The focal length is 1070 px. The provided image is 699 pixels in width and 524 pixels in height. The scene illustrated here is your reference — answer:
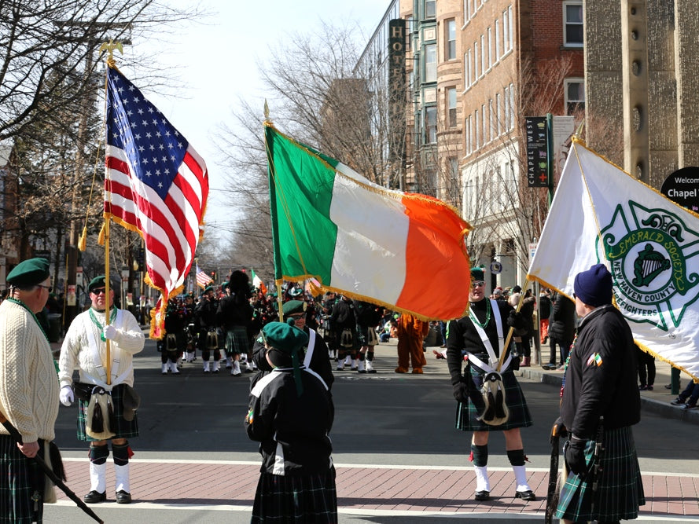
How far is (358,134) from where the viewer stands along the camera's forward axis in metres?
41.4

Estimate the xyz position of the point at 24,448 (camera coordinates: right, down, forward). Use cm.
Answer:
(-174, 100, 572)

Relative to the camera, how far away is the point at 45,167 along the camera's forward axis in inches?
1610

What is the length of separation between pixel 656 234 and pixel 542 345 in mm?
26020

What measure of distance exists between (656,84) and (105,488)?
67.1ft

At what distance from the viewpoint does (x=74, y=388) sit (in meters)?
9.01

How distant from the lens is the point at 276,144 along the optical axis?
860cm

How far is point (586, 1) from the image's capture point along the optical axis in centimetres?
3220

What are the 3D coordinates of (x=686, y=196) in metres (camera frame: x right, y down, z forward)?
(4.85, -0.94, 15.47)

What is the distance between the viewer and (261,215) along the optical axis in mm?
58502

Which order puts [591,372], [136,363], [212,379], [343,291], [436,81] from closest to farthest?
[591,372]
[343,291]
[212,379]
[136,363]
[436,81]

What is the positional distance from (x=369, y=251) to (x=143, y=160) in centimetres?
271

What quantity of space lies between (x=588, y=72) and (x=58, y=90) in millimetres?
17107

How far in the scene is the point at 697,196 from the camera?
50.8 ft

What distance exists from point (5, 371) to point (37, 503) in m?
0.84

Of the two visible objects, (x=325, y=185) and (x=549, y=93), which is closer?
(x=325, y=185)

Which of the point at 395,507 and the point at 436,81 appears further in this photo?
the point at 436,81

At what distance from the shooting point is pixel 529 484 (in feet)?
32.1

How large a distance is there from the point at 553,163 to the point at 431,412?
10.5 meters

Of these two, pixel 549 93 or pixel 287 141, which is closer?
pixel 287 141

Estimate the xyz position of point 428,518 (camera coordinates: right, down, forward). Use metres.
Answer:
(0.61, 2.00, 8.33)

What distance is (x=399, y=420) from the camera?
48.2 feet

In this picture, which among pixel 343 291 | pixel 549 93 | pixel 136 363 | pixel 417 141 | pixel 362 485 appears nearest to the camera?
pixel 343 291
